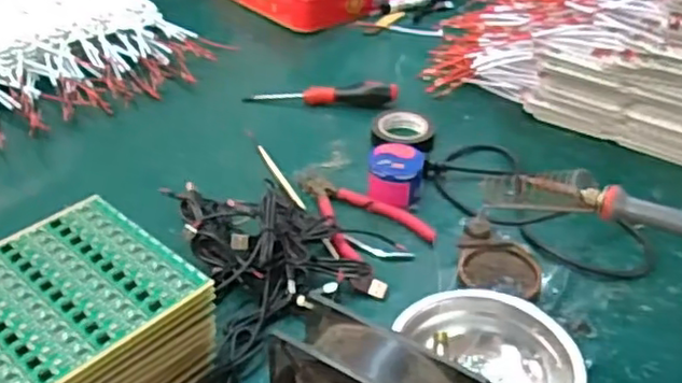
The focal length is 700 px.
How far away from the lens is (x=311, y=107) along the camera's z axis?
82.3cm

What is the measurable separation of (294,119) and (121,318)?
0.403 metres

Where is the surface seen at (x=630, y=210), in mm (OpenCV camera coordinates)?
(212, 14, 515)

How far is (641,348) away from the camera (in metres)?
0.536

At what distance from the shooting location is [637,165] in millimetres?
732

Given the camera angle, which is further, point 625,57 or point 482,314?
point 625,57

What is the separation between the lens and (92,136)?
79.3 cm

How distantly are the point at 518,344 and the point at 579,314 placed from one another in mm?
87

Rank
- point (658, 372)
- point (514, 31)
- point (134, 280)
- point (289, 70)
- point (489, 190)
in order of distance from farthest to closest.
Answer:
point (289, 70) → point (514, 31) → point (489, 190) → point (658, 372) → point (134, 280)

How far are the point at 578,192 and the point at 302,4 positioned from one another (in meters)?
0.522

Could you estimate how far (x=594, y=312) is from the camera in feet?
1.839

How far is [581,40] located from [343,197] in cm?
29.7

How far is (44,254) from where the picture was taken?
48.9 centimetres

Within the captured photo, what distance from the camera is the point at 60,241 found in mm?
500

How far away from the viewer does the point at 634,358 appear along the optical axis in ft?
1.735

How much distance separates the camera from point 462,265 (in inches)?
23.68

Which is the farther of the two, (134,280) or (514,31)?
(514,31)

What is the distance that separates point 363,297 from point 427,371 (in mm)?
203

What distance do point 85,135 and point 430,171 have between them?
391mm

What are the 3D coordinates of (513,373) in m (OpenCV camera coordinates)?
(0.123, 0.130, 0.505)

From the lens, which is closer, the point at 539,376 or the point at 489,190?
the point at 539,376

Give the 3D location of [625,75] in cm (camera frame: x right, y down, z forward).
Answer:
(28.5, -11.6, 69.8)

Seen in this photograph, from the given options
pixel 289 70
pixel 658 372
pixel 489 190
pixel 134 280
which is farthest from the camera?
pixel 289 70
